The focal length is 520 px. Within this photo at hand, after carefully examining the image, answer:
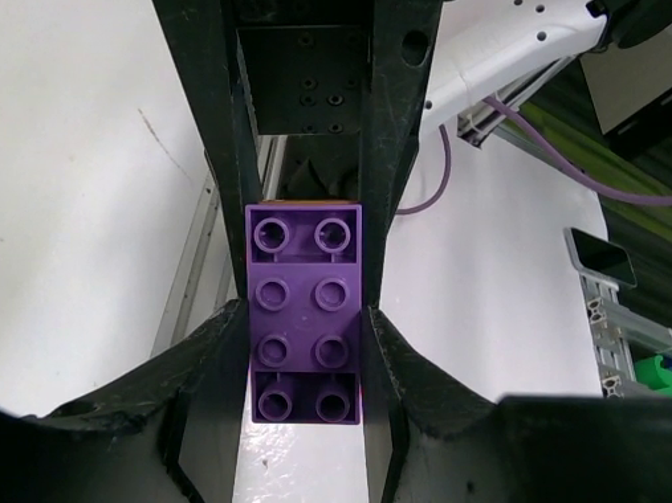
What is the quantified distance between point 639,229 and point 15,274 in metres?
3.252

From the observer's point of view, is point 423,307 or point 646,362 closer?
point 423,307

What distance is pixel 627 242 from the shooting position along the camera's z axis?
2.823m

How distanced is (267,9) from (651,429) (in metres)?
0.154

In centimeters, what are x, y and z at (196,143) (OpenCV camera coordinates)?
(-14.5, -11.3, 54.1)

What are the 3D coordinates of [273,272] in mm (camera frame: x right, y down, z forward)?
(-17, 6, 143)

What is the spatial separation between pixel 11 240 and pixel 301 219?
1.171 feet

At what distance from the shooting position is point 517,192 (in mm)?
815

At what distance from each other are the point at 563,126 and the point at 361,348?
3.257 metres

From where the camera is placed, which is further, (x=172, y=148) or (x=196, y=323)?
(x=172, y=148)

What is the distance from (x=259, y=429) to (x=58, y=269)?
0.208 meters

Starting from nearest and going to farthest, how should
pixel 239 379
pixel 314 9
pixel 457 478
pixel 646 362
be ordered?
1. pixel 457 478
2. pixel 239 379
3. pixel 314 9
4. pixel 646 362

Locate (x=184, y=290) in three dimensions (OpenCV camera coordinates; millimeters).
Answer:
(-134, 35, 460)

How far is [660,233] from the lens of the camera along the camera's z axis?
10.140 ft

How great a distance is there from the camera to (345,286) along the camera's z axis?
140mm

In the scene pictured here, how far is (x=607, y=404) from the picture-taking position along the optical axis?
0.034 meters

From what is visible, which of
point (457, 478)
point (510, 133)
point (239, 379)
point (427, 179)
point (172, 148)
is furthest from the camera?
point (510, 133)

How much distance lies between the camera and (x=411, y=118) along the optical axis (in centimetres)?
14.7

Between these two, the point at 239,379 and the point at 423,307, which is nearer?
the point at 239,379

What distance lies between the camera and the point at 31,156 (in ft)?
1.450

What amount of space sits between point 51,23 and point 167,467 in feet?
1.902

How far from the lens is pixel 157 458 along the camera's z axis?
6.7 cm

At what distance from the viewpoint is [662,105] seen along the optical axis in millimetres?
3038
